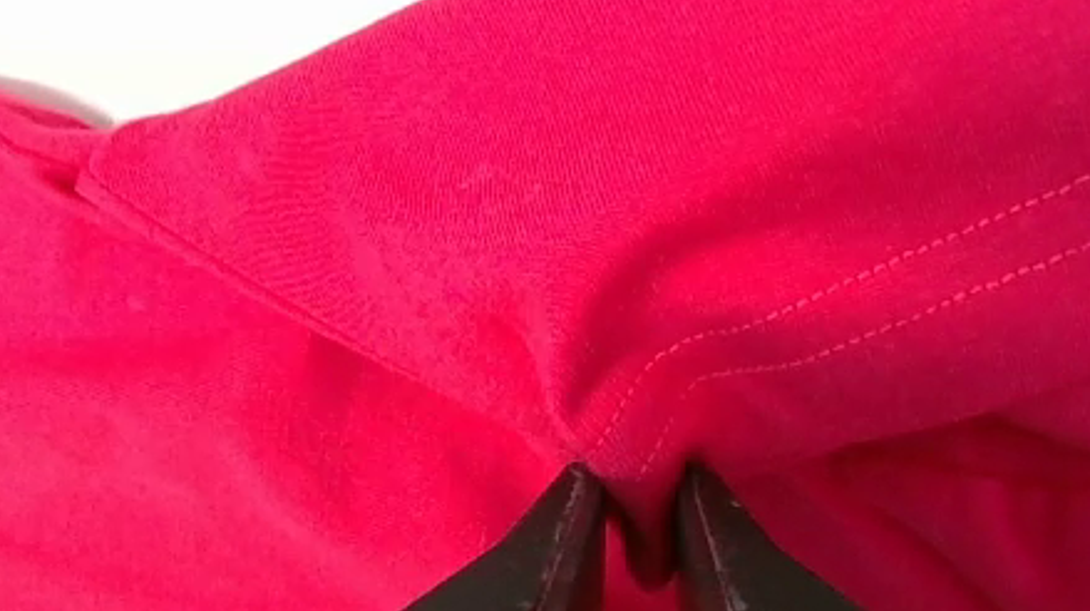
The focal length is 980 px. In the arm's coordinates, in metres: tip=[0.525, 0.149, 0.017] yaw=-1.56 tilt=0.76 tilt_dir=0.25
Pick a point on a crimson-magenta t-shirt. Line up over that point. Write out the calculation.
Crimson-magenta t-shirt: pixel (845, 254)
Going straight down, the gripper lands at: (637, 485)
Offset right in the picture: about 0.030 m
Offset up in the picture: about 0.036 m
Picture right, in the arm's axes = (cos(yaw), sin(yaw)) = (cos(-1.56), sin(-1.56)) = (0.011, -1.000)
Picture up, in the arm's axes = (-sin(yaw), cos(yaw)) = (1.000, 0.011)
Move = offset right * picture right + offset up * picture up = 0.030 * (0.011, -1.000) + 0.036 * (1.000, 0.011) = (0.036, -0.030) m
Target = tip + move = (0.525, 0.149) + (0.036, -0.030) = (0.561, 0.119) m
Distance to move = sqrt(0.036^2 + (-0.030)^2) = 0.047 m
Lined up to begin with (within 0.02 m)? 0.047 >= 0.02, so no
